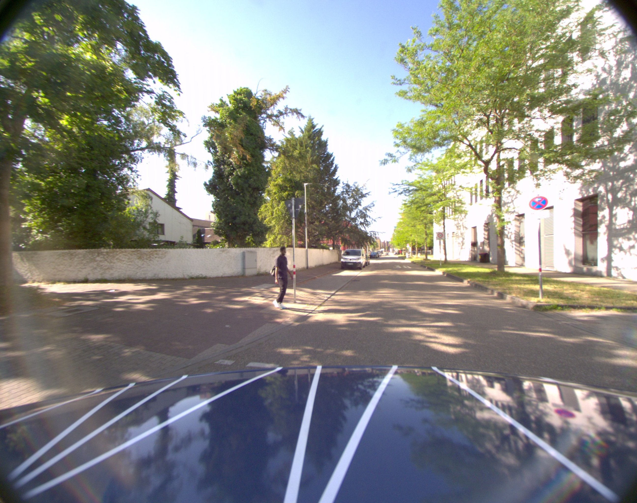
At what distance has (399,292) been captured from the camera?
30.5 ft

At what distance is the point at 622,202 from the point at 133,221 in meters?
23.7

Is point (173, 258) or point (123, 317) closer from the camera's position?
point (123, 317)

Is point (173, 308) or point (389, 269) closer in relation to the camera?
point (173, 308)

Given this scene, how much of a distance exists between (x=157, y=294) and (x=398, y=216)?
146 ft

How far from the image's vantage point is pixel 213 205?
1460 cm

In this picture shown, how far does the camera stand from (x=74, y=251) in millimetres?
12586

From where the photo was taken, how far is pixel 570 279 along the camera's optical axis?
1149cm

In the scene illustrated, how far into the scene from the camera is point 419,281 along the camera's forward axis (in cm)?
1245

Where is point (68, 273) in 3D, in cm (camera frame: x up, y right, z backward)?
(-94, -1189, -1058)

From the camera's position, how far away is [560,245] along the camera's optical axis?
13672 millimetres

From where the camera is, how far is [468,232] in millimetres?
29073

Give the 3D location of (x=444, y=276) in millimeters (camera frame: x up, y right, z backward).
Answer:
(-1495, 8237, -14795)

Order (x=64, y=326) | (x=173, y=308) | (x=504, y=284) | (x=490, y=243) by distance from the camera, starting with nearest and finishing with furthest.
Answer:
(x=64, y=326)
(x=173, y=308)
(x=504, y=284)
(x=490, y=243)

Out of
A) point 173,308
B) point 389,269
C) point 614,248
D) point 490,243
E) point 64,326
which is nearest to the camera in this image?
point 64,326

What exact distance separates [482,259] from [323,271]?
1811cm

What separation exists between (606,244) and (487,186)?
683 cm

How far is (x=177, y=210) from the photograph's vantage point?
26875mm

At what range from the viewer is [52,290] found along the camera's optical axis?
9.20 meters

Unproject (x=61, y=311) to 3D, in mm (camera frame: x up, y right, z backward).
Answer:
(-1582, -7064, -6128)

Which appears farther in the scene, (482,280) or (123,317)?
(482,280)

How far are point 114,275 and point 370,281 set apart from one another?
42.5ft

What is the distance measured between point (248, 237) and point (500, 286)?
1348cm
